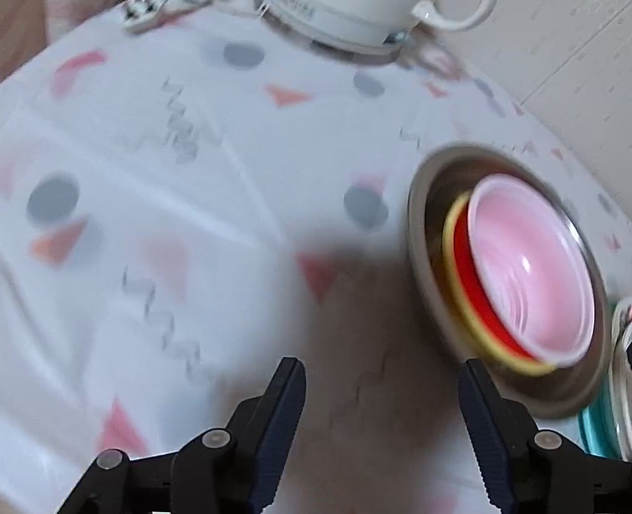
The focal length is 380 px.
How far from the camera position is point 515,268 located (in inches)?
9.09

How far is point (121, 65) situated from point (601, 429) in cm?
43.6

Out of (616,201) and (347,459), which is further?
(616,201)

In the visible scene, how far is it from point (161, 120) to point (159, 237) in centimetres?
7.9

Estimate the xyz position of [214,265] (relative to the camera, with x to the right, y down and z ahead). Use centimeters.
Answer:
(-5.0, 0.4, 18.0)

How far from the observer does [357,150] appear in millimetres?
248

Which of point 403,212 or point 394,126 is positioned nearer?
point 403,212

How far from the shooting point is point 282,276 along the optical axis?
190mm

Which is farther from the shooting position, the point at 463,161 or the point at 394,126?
the point at 394,126

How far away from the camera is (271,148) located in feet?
0.731

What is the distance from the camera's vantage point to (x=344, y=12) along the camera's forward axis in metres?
0.254

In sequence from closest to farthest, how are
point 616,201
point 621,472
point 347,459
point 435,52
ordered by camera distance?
point 621,472 → point 347,459 → point 435,52 → point 616,201

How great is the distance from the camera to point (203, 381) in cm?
15.4

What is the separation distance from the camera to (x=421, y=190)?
0.180 m

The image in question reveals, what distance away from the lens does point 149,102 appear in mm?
206

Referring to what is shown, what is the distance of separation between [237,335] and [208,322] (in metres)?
0.015

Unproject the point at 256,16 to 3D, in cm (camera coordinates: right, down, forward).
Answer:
(-6.1, -20.9, 28.0)

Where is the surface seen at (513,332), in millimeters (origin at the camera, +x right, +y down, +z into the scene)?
(91, 35, 155)

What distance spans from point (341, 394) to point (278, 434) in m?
0.092

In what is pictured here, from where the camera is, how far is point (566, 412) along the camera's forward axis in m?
0.152

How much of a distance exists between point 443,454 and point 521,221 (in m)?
0.158

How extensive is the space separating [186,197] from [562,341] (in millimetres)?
228

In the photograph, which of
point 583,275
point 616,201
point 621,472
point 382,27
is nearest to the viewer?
point 621,472
